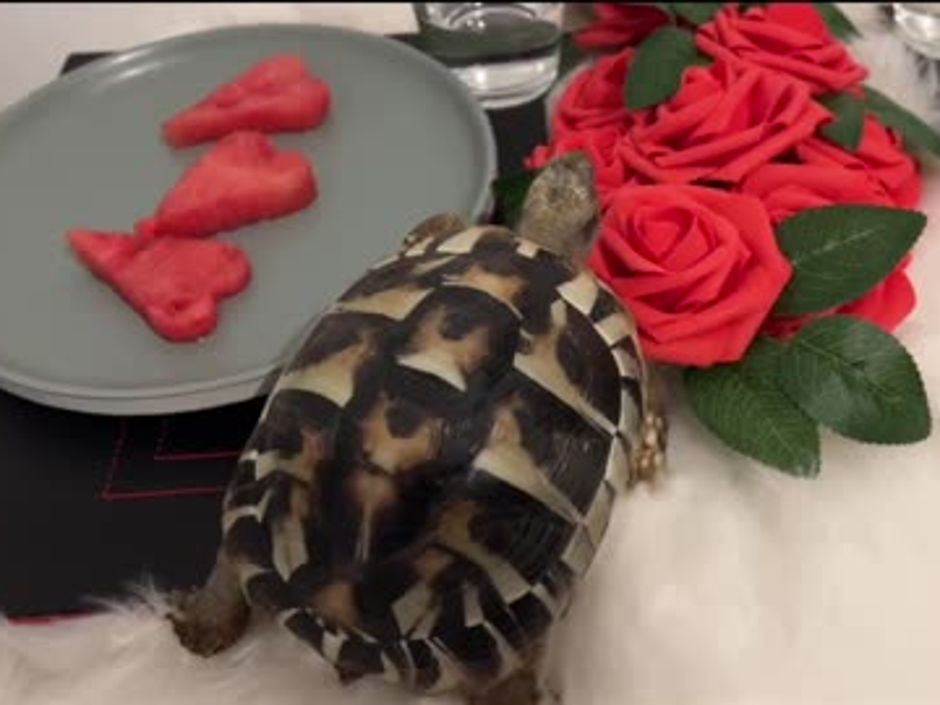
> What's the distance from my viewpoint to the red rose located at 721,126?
670 mm
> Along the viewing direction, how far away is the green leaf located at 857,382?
604 mm
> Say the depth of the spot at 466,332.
538 mm
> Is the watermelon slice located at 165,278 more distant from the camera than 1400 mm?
no
